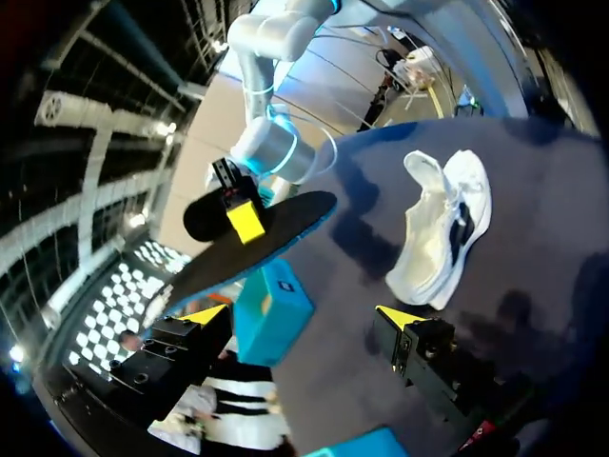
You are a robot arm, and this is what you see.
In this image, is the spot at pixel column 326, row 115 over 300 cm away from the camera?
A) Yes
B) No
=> B) No
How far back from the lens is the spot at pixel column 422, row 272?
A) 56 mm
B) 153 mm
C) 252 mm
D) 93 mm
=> C) 252 mm
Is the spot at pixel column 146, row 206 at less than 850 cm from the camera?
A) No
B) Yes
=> B) Yes
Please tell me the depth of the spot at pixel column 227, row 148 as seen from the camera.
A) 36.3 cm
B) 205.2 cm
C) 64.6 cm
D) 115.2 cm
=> B) 205.2 cm
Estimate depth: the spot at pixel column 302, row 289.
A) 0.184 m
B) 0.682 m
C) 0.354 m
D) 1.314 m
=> B) 0.682 m
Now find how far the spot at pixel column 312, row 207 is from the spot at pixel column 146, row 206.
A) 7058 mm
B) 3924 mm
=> A) 7058 mm
